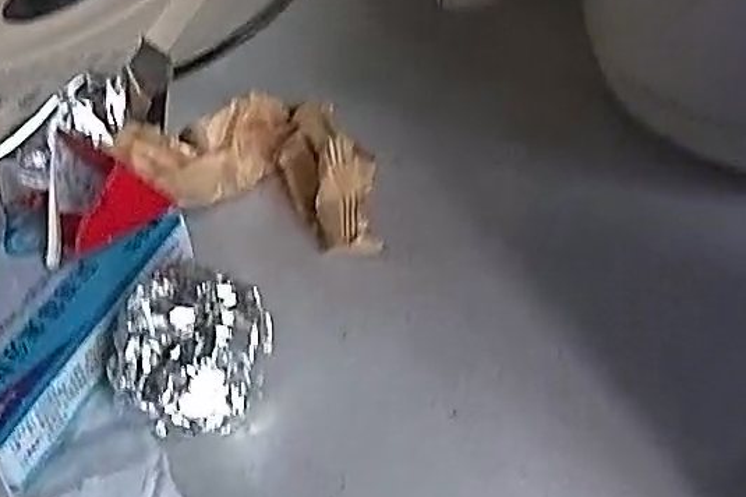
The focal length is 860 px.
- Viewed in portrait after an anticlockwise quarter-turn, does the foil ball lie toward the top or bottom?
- Bottom
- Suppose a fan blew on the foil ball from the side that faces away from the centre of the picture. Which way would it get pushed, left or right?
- Right
